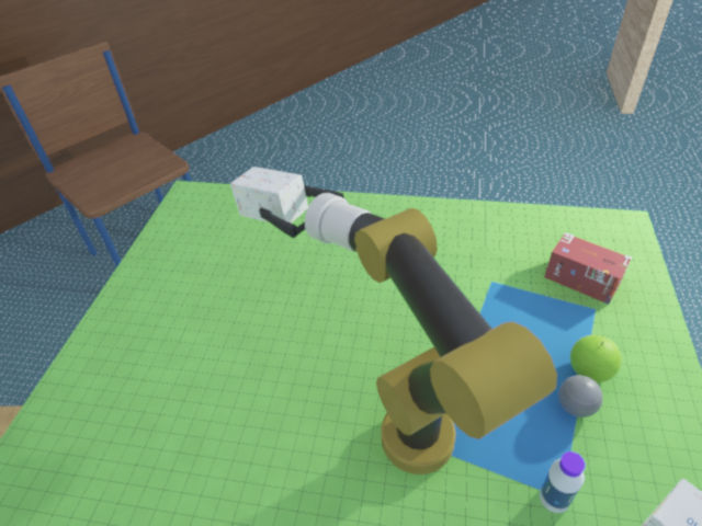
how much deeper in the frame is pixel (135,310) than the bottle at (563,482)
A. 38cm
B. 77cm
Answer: A
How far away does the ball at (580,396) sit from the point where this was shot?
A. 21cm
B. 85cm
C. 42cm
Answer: B
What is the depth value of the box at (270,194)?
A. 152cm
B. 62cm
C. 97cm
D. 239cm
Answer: C
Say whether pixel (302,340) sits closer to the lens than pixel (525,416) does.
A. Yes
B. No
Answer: B
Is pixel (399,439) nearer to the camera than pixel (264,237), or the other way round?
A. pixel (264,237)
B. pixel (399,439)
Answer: B
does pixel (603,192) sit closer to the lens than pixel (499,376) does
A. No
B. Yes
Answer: A
